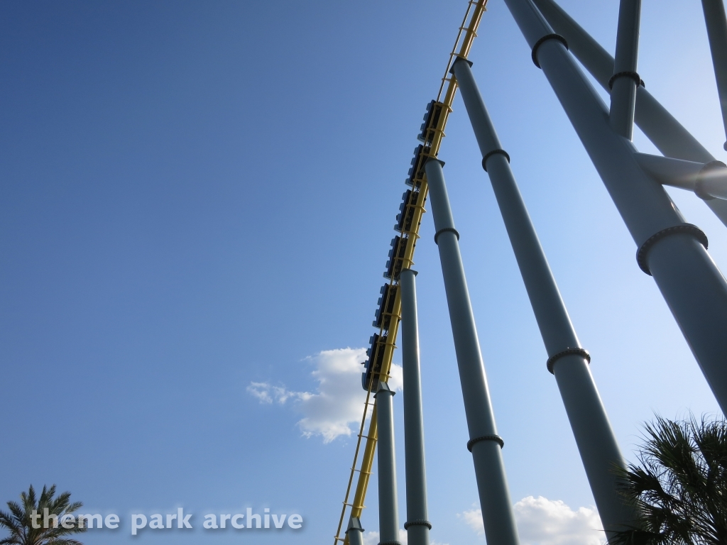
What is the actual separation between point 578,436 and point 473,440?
8.92 feet

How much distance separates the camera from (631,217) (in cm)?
407

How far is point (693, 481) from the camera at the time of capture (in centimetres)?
384

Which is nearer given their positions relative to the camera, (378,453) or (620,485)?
(620,485)

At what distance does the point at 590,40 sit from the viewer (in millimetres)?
7605

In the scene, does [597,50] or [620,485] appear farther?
[597,50]

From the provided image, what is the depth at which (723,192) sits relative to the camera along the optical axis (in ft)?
12.5

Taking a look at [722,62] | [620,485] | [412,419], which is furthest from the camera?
[412,419]

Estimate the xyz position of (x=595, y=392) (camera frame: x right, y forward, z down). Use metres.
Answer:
(2.44, 5.55, 1.27)

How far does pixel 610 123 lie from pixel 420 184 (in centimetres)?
1156

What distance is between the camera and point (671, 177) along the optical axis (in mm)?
4051

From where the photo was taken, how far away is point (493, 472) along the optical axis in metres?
7.43

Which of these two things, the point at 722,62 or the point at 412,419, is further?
the point at 412,419

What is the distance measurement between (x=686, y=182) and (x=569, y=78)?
2.04 metres

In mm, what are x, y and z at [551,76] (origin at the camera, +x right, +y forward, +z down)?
(2067, 5781, -2153)

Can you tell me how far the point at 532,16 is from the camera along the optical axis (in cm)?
660

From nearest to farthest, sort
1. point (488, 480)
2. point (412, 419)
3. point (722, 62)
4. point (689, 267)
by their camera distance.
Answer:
point (689, 267)
point (722, 62)
point (488, 480)
point (412, 419)

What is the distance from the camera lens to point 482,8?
1405 cm

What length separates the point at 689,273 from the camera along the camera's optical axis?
11.7ft

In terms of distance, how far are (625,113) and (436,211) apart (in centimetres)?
749

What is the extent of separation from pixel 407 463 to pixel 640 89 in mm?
8037

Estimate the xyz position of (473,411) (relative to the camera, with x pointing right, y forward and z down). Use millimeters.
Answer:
(1693, 8086, 2129)

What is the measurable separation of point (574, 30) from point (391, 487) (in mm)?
10486
